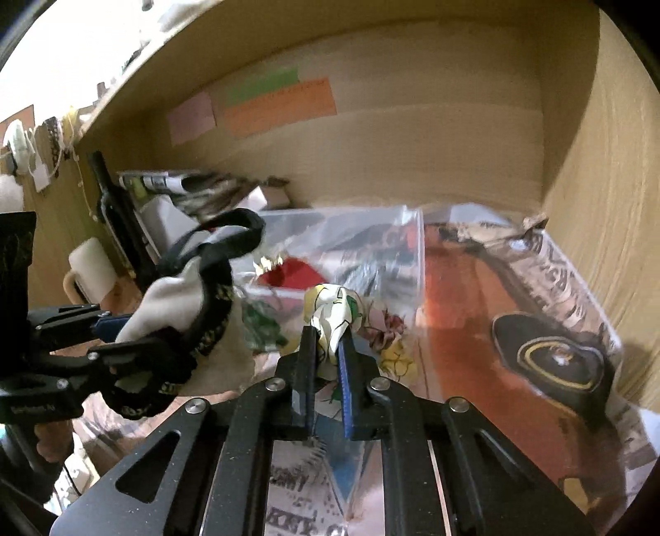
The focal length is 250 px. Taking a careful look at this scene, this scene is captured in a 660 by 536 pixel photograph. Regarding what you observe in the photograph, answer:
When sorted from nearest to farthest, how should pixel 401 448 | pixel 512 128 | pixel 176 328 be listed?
pixel 401 448
pixel 176 328
pixel 512 128

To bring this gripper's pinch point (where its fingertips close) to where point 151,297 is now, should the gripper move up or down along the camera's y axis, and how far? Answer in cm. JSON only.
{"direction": "up", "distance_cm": 2.3}

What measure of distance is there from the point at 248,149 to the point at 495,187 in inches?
16.41

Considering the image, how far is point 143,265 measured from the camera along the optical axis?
0.368 m

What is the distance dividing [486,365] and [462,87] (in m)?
0.335

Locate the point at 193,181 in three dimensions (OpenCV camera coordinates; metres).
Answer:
(-0.222, -0.157, 0.375)

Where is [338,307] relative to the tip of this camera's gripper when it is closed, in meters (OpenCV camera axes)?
(0.006, -0.020, -0.012)

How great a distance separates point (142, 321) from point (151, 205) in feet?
1.129

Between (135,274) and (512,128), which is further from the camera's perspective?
(135,274)

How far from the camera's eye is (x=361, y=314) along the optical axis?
0.409 ft

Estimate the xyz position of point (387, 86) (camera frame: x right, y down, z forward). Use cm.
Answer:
(8.8, -25.8, 27.6)

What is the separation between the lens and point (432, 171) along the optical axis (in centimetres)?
32.7

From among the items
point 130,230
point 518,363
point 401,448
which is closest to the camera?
point 401,448

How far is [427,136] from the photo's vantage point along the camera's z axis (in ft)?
0.981

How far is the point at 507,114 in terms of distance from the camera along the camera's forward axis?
226mm

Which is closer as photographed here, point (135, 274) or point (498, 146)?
point (498, 146)

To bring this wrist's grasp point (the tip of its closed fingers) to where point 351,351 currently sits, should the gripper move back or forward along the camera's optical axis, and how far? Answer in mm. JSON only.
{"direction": "back", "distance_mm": 32}

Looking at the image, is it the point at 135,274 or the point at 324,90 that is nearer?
the point at 324,90

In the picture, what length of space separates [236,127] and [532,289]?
51.9 cm

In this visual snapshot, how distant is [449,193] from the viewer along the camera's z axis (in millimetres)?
335

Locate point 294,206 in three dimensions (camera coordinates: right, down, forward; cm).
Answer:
(-5.2, -12.0, 44.8)

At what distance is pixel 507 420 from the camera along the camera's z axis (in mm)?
120

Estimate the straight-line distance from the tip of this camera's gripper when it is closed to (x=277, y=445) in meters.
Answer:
0.099

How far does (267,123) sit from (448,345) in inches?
16.28

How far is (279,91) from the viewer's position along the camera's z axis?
327 millimetres

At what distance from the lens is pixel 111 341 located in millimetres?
128

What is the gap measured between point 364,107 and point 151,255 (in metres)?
0.421
